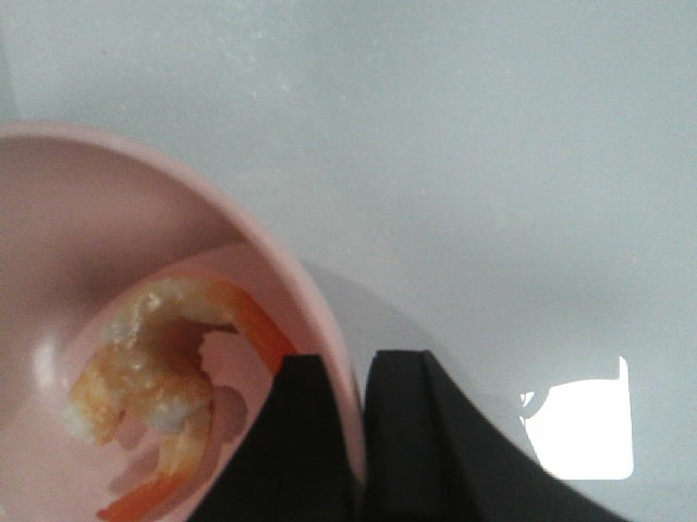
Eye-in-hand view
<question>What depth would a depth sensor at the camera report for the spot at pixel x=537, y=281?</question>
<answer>about 6.0 inches</answer>
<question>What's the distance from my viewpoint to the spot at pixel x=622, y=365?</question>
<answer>about 5.9 inches</answer>
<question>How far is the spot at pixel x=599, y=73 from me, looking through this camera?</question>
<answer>about 5.8 inches</answer>
